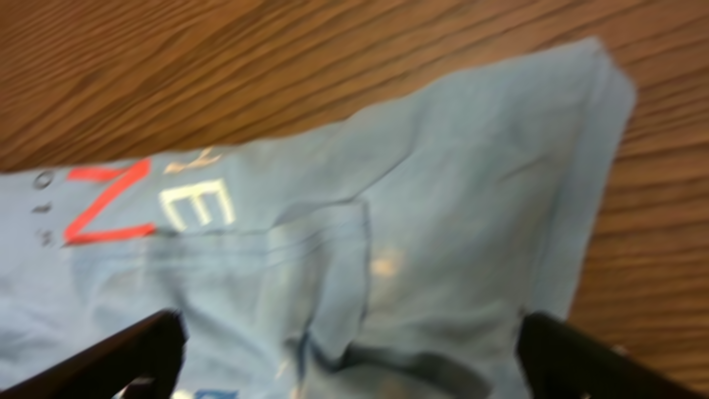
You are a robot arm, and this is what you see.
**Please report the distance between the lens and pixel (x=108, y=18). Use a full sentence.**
From the lens, pixel (x=108, y=18) is about 22cm away.

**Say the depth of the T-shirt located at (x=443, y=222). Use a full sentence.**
The distance from the camera to the T-shirt located at (x=443, y=222) is 15cm.

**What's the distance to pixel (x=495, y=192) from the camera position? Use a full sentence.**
Seen from the camera, pixel (x=495, y=192) lies at a depth of 14cm.

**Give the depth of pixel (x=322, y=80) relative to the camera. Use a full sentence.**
The z-distance from the camera to pixel (x=322, y=80) is 18cm.

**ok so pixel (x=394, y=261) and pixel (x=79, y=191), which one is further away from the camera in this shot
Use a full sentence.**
Comparing pixel (x=394, y=261) with pixel (x=79, y=191), the object at greater depth is pixel (x=79, y=191).

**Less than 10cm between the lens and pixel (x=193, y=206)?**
no

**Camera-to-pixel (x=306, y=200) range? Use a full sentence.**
Looking through the camera, pixel (x=306, y=200) is about 16cm away.

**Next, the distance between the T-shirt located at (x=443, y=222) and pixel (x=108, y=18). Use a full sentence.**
The 3D distance between the T-shirt located at (x=443, y=222) and pixel (x=108, y=18) comes to 24cm.

